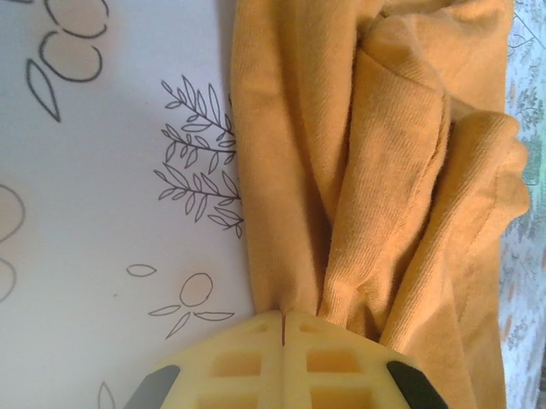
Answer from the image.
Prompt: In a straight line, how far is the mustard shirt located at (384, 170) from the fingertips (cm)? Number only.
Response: 5.1

